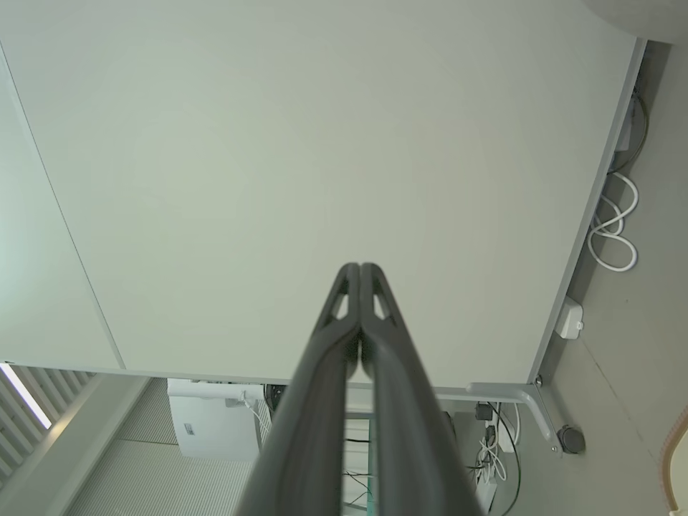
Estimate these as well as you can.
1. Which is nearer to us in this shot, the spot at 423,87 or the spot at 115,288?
The spot at 423,87.
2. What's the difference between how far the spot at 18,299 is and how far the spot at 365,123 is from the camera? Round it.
29cm.
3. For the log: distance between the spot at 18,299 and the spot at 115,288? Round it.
29cm.
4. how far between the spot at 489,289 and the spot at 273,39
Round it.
69cm.
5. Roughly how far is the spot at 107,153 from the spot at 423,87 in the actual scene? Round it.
63cm.
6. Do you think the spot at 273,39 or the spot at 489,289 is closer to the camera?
The spot at 273,39.
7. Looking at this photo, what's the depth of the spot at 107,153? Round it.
72cm.
